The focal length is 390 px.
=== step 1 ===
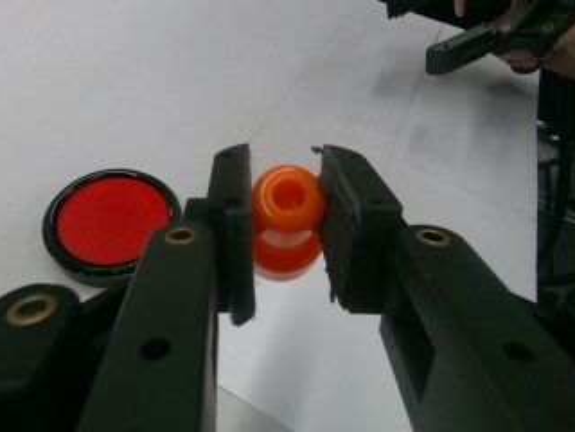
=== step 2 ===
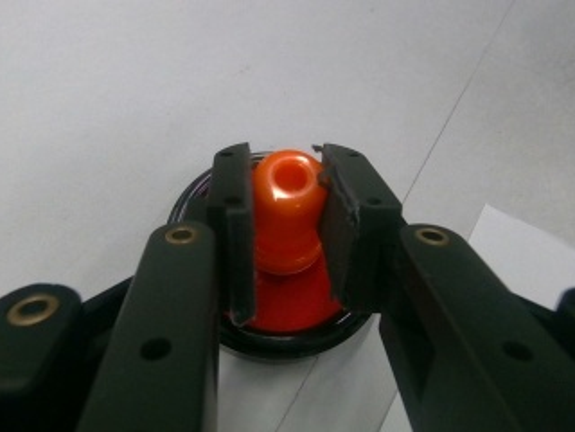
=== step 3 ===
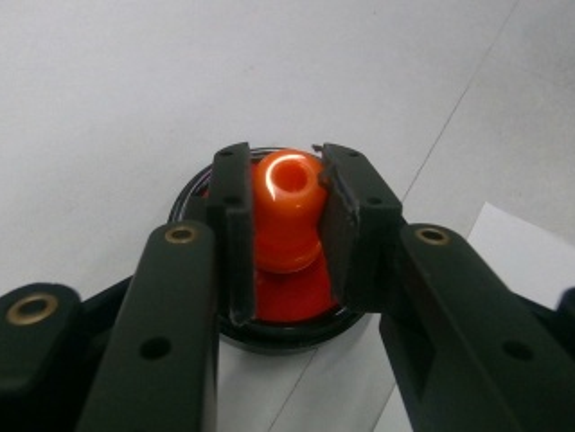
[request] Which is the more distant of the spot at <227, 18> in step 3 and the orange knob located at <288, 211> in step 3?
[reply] the spot at <227, 18> in step 3
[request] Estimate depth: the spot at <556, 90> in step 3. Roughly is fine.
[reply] 19 cm
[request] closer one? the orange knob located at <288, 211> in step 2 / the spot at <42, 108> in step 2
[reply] the orange knob located at <288, 211> in step 2
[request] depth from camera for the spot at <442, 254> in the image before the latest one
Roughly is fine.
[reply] 7 cm
